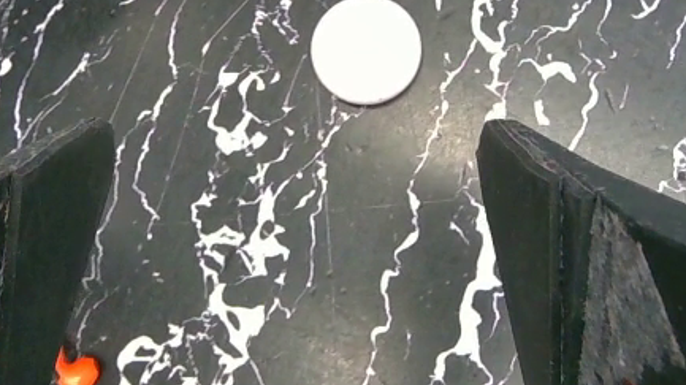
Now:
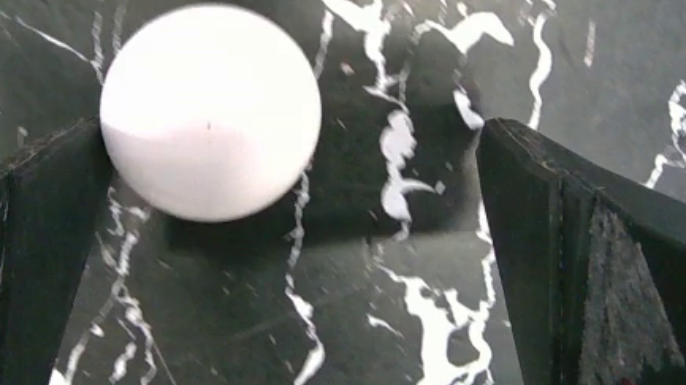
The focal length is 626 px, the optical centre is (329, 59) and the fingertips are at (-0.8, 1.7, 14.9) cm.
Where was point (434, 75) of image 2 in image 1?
[525, 87]
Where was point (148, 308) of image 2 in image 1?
[330, 171]
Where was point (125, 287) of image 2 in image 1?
[322, 155]
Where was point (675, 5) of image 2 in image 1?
[684, 88]
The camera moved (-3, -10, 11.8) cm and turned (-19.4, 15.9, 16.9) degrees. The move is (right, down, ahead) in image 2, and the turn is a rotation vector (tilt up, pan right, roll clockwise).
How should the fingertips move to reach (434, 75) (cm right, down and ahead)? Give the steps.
In image 1: (525, 87)
Lens distortion: small
Corrected for the turn = (525, 87) rotated by (19.4, -15.9, -16.9) degrees = (319, -159)
Disparity in y = -159 - 75 = -234 px
Pixels from centre = -159 - 59 = -218 px
Depth = (focal length · move down - pixels from centre · move ahead) / disparity = (626 · (-10) - (-218) · 11.8) / (-234) = (-6260 - (-2572.4)) / (-234) = -3687.6 / (-234) = 15.8 cm
Right of the camera = (x - centre x) · depth / focal length = (434 - 329) · 15.8 / 626 = 2.7 cm
Down from the camera = (y - centre y) · depth / focal length = (75 - 59) · 15.8 / 626 = 0.4 cm
Offset = (right, down, depth) - fingertips = (2.7, 0.4, 15.8) - (-0.8, 1.7, 14.9) = (3.5, -1.3, 0.9) cm
Is that point where the fingertips would close? maybe
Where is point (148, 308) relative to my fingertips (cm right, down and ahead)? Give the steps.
In image 1: (330, 171)
Lens distortion: small
Corrected for the turn = (330, 171) rotated by (19.4, -15.9, -16.9) degrees = (155, -20)
Disparity in y = -20 - 308 = -328 px
Pixels from centre = -20 - 59 = -79 px
Depth = (focal length · move down - pixels from centre · move ahead) / disparity = (626 · (-10) - (-79) · 11.8) / (-328) = (-6260 - (-932.2)) / (-328) = -5327.8 / (-328) = 16.2 cm
Right of the camera = (x - centre x) · depth / focal length = (148 - 329) · 16.2 / 626 = -4.7 cm
Down from the camera = (y - centre y) · depth / focal length = (308 - 59) · 16.2 / 626 = 6.4 cm
Offset = (right, down, depth) - fingertips = (-4.7, 6.4, 16.2) - (-0.8, 1.7, 14.9) = (-3.9, 4.7, 1.3) cm
Is that point where the fingertips would close? no
